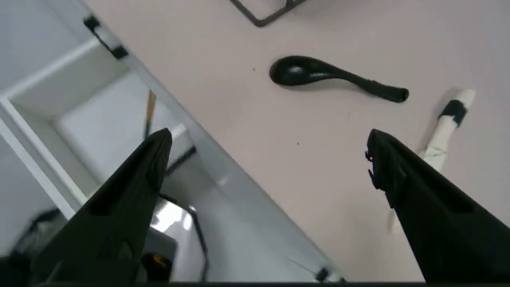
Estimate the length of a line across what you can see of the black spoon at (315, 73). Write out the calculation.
Real size ≈ 13.9 cm
Edge pixels: (271, 67), (384, 84)
Size in the image = sqrt((384 - 271)^2 + (84 - 67)^2) = 114 px
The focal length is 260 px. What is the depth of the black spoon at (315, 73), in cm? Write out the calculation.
Distance from the camera = focal length * real size / size in the image = 260 * 13.9 / 114 = 31.7 cm
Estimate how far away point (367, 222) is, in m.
0.269
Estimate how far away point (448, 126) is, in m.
0.296
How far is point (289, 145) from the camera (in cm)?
28.4
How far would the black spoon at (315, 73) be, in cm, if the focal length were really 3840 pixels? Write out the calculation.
Distance from the camera = focal length * real size / size in the image = 3840 * 13.9 / 114 = 468.2 cm
